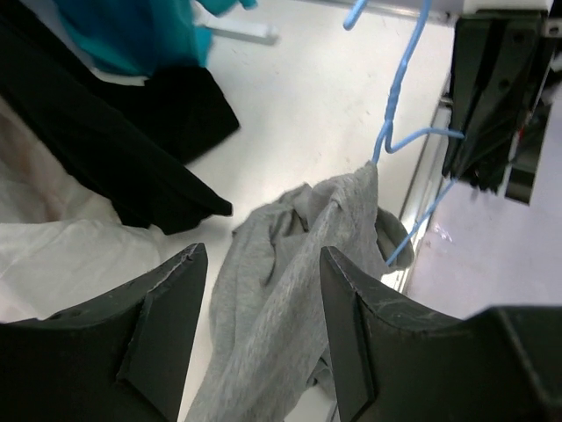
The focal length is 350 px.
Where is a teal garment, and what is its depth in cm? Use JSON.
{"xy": [132, 37], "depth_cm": 61.6}
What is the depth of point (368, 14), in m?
0.69
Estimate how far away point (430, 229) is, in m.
0.52
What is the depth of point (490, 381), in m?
0.04
